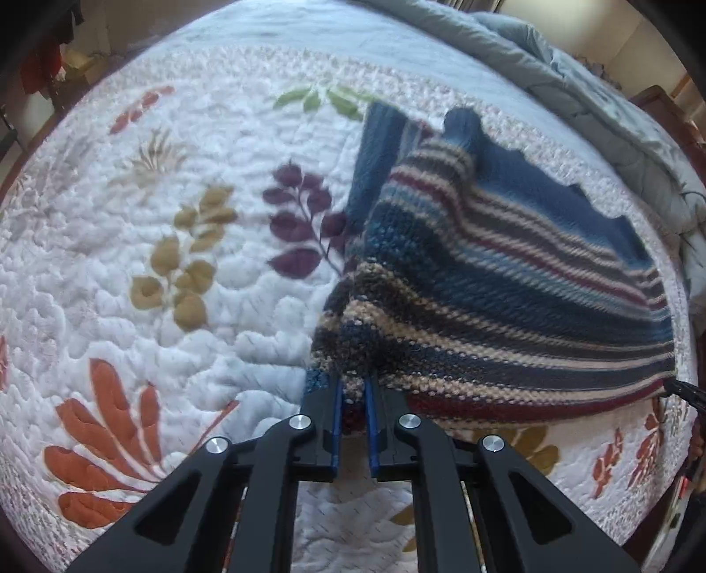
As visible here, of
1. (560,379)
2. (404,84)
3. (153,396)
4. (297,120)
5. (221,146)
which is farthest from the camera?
(404,84)

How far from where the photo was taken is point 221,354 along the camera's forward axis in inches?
4.78

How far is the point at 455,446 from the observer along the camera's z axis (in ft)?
0.223

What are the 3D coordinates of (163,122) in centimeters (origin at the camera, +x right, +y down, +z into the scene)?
(-18.5, -17.3, 17.2)

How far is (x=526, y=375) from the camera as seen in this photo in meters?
0.131

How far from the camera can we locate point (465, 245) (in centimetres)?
15.8

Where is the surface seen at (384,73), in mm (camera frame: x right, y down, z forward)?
(47, -347, 304)

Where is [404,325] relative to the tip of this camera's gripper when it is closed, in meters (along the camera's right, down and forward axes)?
(0.026, -0.022, 0.002)

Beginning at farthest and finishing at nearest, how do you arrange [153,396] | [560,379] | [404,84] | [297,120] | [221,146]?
[404,84] > [297,120] > [221,146] > [560,379] > [153,396]

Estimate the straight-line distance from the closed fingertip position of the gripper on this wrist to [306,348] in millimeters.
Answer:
26

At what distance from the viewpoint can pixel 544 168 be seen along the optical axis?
0.952 ft

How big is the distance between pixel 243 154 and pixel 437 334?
0.185m

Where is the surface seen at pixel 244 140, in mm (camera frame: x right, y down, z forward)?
(-87, -128, 177)

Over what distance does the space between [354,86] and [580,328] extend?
0.353 metres

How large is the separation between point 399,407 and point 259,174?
0.169 meters

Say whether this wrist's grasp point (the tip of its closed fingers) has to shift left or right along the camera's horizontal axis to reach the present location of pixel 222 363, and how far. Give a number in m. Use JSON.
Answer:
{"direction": "left", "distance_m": 0.064}

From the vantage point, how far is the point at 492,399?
0.118 m

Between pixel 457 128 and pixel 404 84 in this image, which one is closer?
pixel 457 128

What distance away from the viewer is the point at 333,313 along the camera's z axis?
13.0cm

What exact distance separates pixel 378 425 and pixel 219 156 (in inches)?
8.03

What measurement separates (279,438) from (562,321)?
0.649 feet

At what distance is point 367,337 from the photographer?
0.365 ft

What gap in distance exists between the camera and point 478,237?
0.163 metres

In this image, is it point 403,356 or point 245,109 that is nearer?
point 403,356

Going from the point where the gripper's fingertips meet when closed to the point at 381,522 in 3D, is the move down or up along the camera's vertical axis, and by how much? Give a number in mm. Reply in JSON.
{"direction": "down", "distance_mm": 86}

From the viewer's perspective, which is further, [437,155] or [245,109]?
[245,109]

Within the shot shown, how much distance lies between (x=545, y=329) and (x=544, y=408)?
0.057m
